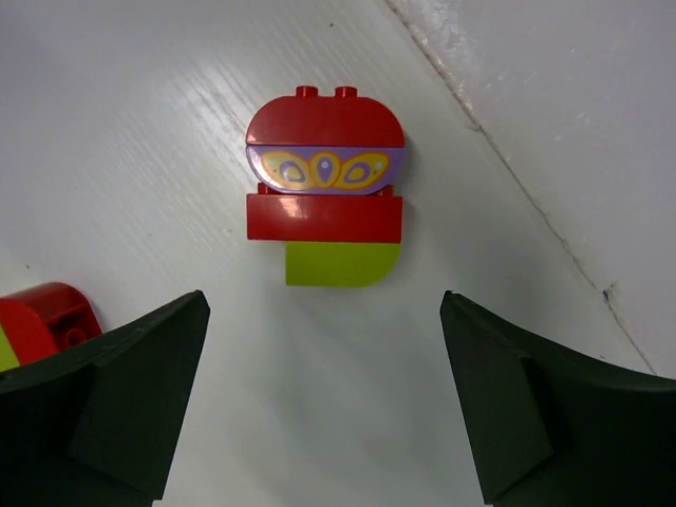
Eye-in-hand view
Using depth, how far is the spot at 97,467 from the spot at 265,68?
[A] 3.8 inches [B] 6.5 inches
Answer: [B] 6.5 inches
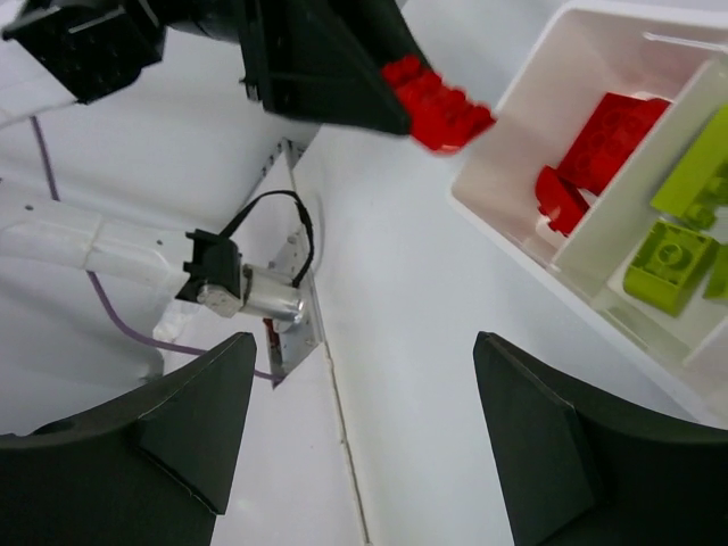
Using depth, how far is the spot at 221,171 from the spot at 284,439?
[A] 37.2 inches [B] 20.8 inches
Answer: [B] 20.8 inches
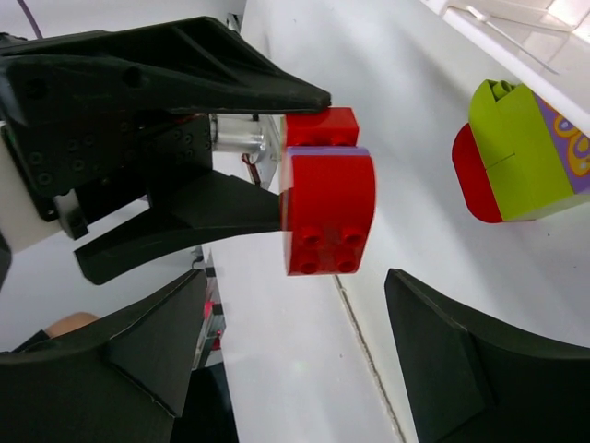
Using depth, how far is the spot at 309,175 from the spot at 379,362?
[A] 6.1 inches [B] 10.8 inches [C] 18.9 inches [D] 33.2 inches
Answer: [B] 10.8 inches
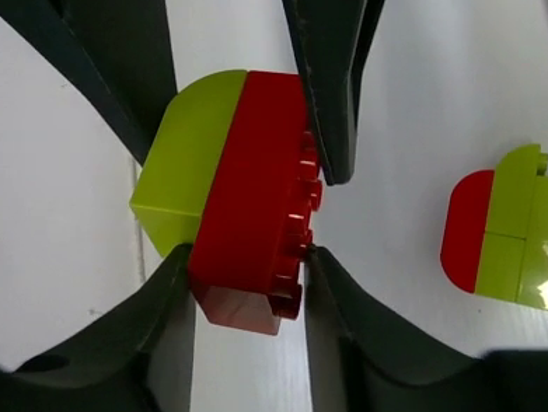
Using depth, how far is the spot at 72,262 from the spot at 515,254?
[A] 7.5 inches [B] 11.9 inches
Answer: [B] 11.9 inches
